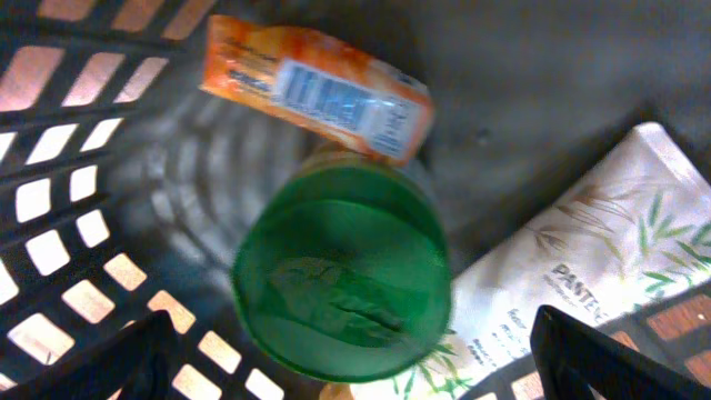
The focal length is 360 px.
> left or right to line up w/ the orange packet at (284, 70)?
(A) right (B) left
(B) left
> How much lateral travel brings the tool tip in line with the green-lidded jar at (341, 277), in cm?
left 0.3cm
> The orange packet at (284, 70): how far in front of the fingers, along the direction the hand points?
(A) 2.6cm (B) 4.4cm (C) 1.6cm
(B) 4.4cm
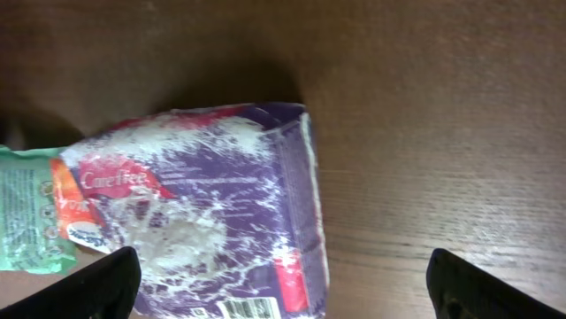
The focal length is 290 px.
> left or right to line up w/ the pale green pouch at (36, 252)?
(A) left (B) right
(A) left
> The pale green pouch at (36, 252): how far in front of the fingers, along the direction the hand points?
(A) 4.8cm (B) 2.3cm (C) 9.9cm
(C) 9.9cm
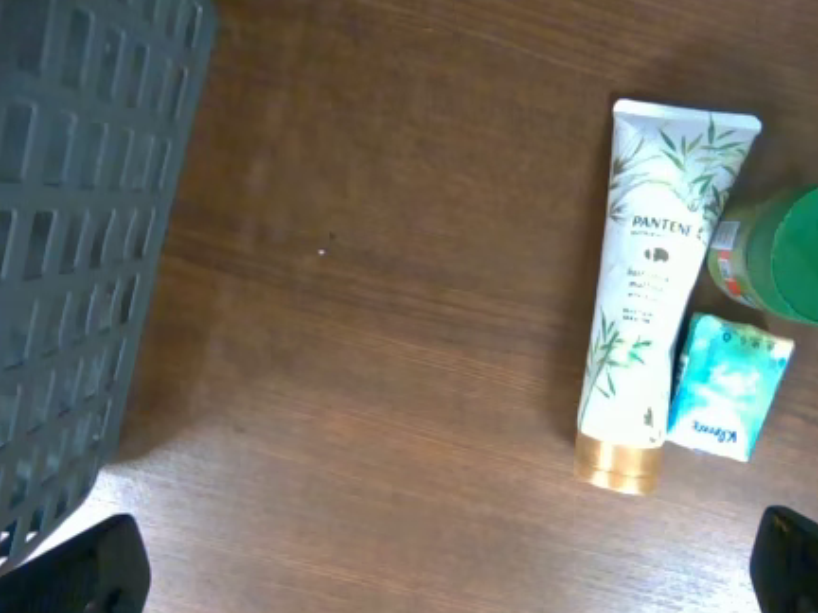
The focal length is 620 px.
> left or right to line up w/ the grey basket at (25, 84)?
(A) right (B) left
(B) left
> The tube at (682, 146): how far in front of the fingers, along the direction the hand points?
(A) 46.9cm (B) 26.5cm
(B) 26.5cm
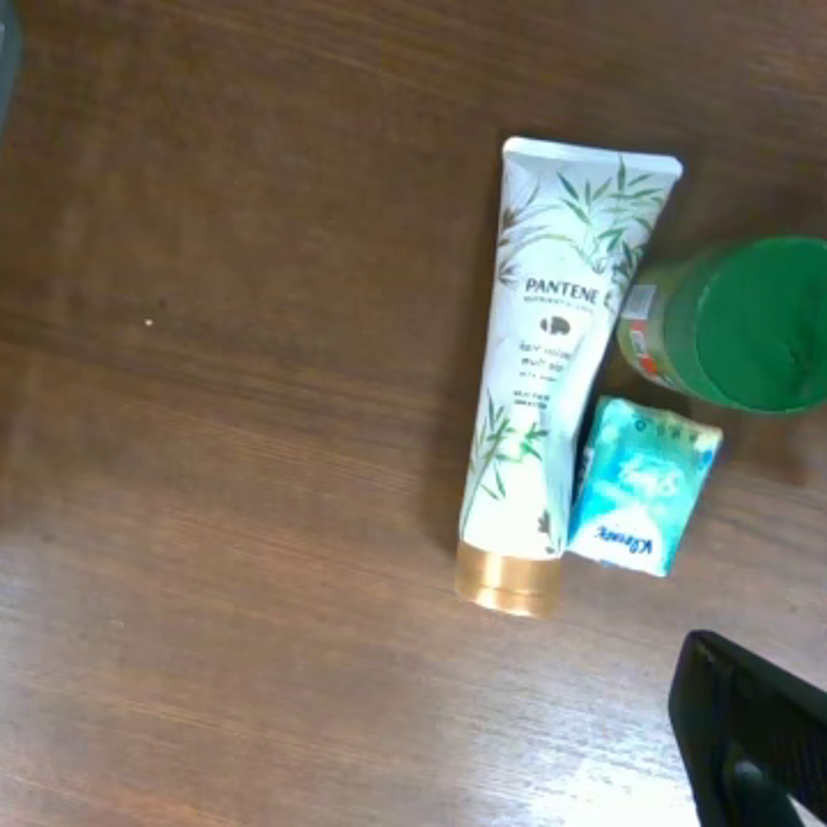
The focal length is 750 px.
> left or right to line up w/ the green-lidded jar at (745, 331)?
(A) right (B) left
(A) right
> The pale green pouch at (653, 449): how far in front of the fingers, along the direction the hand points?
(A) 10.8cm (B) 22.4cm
(B) 22.4cm
